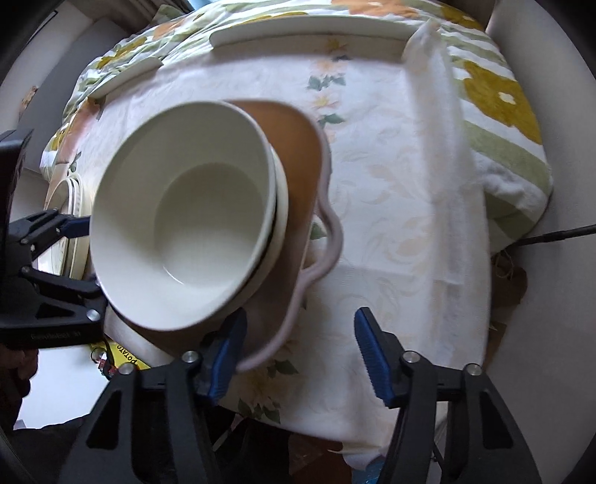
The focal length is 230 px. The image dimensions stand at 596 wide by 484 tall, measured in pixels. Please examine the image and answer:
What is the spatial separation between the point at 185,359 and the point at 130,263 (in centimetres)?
7.0

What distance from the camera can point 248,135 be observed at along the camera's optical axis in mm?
90

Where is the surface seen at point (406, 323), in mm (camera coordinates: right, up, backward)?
(69, -44, -128)

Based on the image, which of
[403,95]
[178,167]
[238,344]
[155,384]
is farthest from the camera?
[403,95]

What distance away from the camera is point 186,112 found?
0.289 ft

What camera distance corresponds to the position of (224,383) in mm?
72

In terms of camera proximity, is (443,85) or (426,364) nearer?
(426,364)

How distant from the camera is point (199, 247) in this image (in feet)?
0.399

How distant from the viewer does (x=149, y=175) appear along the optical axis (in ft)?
0.357

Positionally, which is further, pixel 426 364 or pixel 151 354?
pixel 151 354

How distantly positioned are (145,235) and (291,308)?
0.334ft

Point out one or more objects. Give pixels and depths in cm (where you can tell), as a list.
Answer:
- flowered quilt (498,96)
- brown tray (294,149)
- black cable (558,234)
- yellow packet (126,357): 16.2 cm

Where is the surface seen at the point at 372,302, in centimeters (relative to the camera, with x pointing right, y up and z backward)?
(4.6, -3.0, -13.4)

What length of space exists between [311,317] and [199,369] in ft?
0.269

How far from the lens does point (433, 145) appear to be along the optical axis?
12.8cm

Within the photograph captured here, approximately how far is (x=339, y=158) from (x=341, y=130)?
26 millimetres

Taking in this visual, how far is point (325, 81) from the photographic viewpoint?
16.1 cm

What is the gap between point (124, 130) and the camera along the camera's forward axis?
0.209 metres
